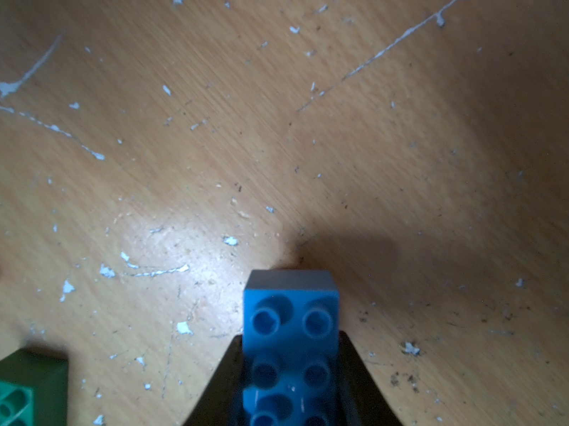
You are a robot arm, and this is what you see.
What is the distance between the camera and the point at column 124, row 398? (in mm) approximately 134 millimetres
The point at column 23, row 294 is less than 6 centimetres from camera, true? no
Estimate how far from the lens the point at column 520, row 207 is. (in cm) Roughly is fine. approximately 11 centimetres
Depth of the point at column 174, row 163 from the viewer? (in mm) approximately 115 millimetres
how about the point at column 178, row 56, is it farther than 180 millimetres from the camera no
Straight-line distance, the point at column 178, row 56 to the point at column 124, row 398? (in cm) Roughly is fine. approximately 17 centimetres
